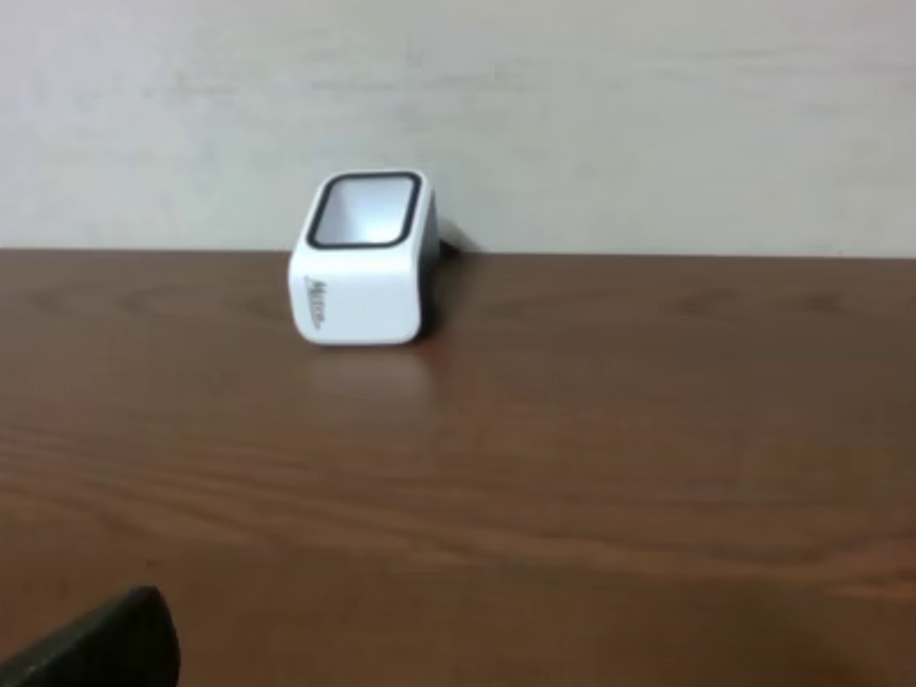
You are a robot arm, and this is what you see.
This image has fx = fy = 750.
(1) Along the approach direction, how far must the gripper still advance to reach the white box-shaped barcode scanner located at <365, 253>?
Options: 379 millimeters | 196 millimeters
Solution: 379 millimeters
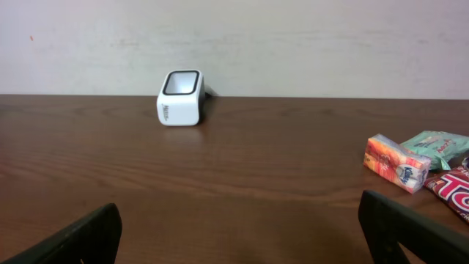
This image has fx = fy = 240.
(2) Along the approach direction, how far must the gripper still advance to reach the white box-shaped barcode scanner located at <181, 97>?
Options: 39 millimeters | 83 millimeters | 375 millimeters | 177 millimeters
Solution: 375 millimeters
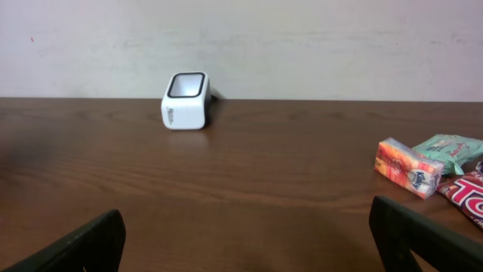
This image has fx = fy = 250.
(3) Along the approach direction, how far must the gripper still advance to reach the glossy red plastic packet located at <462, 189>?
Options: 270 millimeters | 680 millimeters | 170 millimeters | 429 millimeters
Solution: 170 millimeters
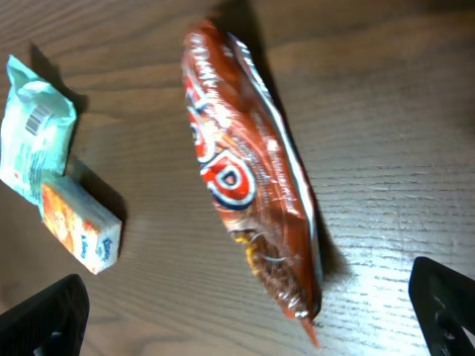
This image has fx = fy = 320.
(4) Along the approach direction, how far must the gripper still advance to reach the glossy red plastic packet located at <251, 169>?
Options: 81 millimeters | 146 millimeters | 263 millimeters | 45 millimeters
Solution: 81 millimeters
